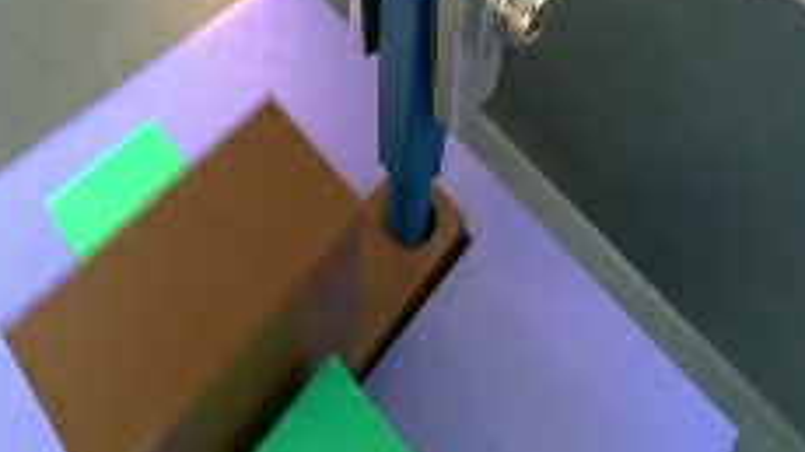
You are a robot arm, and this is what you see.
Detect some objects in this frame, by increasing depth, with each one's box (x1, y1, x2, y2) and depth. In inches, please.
1. green block: [46, 119, 186, 263], 5.2 in
2. brown block: [354, 186, 469, 375], 7.2 in

